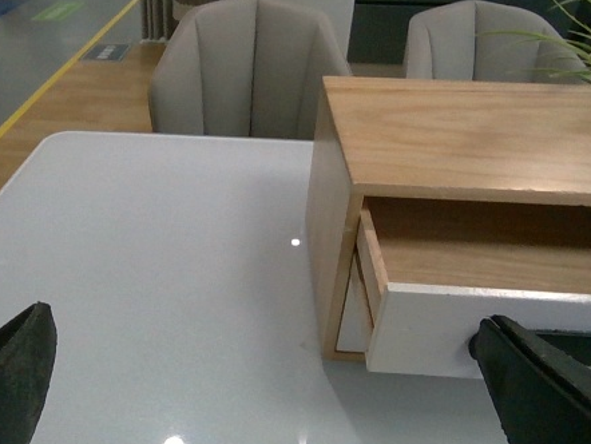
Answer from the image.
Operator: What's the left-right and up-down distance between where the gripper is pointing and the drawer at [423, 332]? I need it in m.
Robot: 0.129 meters right; 0.174 meters down
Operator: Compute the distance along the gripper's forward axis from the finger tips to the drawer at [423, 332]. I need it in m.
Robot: approx. 0.189 meters
